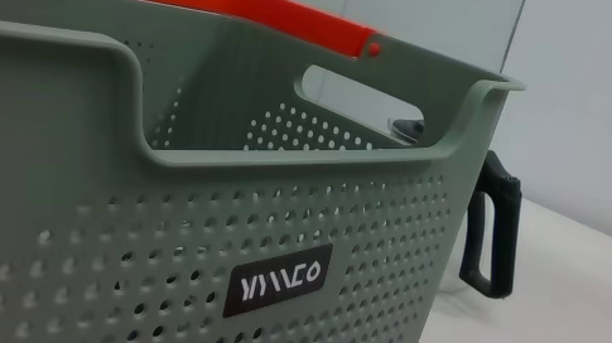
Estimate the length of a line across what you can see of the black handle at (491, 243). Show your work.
Actual size ≈ 10.0 cm
Edges: (484, 295), (502, 164)
Size in the image = √((502 − 484)² + (295 − 164)²) = 132 px
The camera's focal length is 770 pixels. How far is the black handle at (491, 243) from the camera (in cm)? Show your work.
Distance from the camera = focal length × actual size ÷ size in the image = 770 × 10.0 ÷ 132 = 58.3 cm
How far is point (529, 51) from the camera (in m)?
1.00
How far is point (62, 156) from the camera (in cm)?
22.7
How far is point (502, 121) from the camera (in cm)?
102.0
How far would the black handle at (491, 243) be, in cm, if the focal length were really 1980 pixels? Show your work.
Distance from the camera = focal length × actual size ÷ size in the image = 1980 × 10.0 ÷ 132 = 150.0 cm
